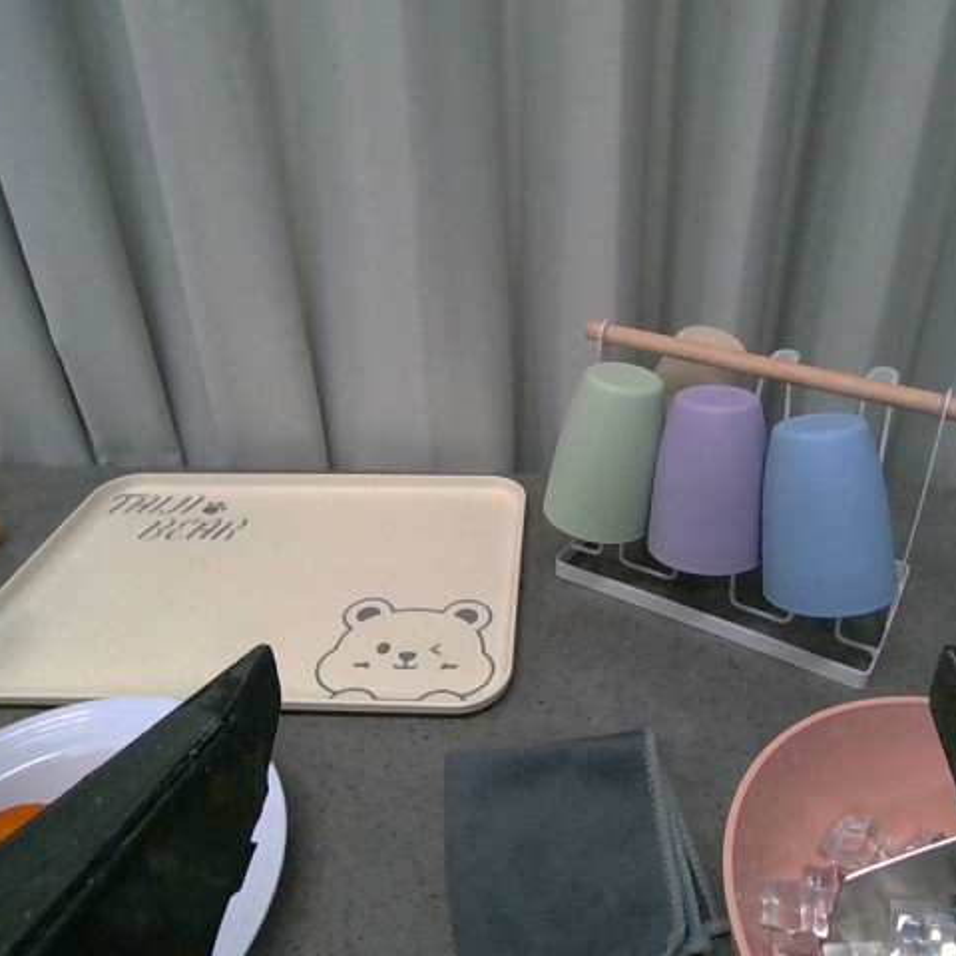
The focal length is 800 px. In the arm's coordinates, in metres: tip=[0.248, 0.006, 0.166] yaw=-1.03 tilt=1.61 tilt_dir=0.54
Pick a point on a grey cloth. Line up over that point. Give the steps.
Grey cloth: pixel (570, 855)
Where the gripper would land: below the picture
Error right in the picture ≈ 0.004 m
Error up in the picture ≈ 0.182 m
Picture right, in the arm's axes = (cos(yaw), sin(yaw)) = (cos(-1.03), sin(-1.03)) = (0.515, -0.857)
Picture up, in the arm's axes = (-sin(yaw), cos(yaw)) = (0.857, 0.515)
Move = error right × picture right + error up × picture up = 0.004 × (0.515, -0.857) + 0.182 × (0.857, 0.515) = (0.158, 0.090) m
New position = tip + move = (0.248, 0.006) + (0.158, 0.090) = (0.406, 0.096) m
Distance to move = √(0.158² + 0.090²) = 0.182 m
Lined up before moving (within 0.02 m)? 0.182 ≥ 0.02, so no
